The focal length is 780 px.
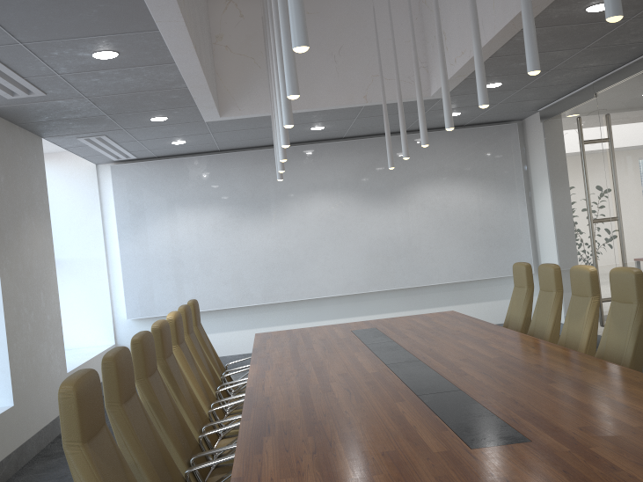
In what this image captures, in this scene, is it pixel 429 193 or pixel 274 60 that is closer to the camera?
pixel 274 60

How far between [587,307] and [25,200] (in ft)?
19.5

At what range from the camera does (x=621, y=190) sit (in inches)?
378

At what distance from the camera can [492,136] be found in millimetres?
12732

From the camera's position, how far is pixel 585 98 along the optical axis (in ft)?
33.7

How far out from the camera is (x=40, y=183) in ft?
30.3

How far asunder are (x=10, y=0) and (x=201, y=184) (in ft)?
25.4

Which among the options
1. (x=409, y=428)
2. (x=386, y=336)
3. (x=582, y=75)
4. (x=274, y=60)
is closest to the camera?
(x=409, y=428)

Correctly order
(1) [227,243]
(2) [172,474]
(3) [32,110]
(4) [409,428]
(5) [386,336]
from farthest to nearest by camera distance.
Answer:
(1) [227,243], (3) [32,110], (5) [386,336], (2) [172,474], (4) [409,428]

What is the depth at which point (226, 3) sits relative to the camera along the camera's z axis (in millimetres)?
9483

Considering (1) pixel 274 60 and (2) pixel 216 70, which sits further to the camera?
(2) pixel 216 70

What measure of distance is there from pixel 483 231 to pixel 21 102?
769 centimetres

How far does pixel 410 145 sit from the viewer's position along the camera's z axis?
12.6 metres

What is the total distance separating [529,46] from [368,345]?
336cm

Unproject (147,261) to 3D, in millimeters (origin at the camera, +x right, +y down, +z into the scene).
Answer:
(-2762, 328, 12331)

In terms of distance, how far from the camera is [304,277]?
1250 centimetres

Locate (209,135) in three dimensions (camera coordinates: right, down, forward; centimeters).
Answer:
(-155, -147, 1078)

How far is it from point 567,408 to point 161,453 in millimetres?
2116

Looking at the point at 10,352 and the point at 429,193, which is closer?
the point at 10,352

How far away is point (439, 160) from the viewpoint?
1267cm

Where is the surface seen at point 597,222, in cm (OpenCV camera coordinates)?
(358, -25, 1017)

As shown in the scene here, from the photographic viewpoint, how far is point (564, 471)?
9.45ft

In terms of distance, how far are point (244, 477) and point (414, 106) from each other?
7.79 m
